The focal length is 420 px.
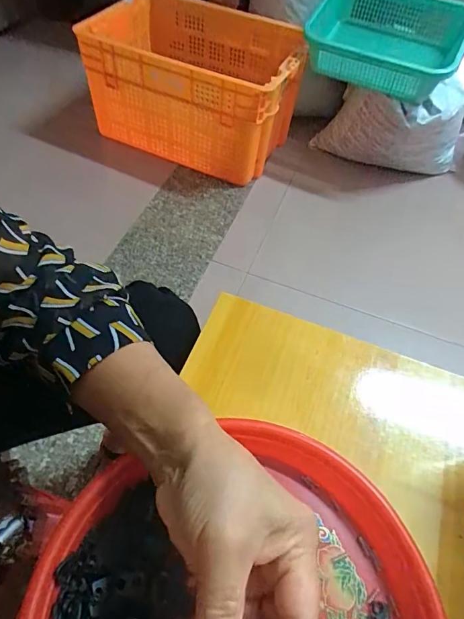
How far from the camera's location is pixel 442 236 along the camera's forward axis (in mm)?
1600

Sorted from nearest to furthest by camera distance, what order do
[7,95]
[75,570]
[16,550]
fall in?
1. [75,570]
2. [16,550]
3. [7,95]

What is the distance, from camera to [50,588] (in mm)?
245

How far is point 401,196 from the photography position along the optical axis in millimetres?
1480

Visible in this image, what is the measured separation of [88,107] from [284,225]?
88.3 centimetres

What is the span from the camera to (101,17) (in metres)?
1.147

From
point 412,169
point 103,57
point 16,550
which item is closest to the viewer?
point 16,550

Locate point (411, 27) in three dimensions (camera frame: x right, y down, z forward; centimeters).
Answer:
(54.4, -85.7, 129.2)

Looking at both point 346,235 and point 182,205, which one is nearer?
point 182,205

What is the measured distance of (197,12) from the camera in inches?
50.60

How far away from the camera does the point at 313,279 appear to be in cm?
191.9

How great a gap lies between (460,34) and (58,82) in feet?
4.510

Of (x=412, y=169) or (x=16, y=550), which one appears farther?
(x=412, y=169)

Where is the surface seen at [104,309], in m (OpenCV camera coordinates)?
(-0.093, 0.000, 0.303)

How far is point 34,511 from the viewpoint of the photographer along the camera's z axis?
0.454 metres

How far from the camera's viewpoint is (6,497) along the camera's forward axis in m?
0.460

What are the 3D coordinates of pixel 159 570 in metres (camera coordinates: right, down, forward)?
(-0.045, 0.163, 0.261)

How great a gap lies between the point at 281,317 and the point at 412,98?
111.5cm

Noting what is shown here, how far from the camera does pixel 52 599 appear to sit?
0.244 meters

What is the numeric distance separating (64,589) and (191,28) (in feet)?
4.958

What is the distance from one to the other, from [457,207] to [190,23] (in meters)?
1.080

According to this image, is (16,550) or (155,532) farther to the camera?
(16,550)

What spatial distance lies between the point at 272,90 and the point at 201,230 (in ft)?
1.306
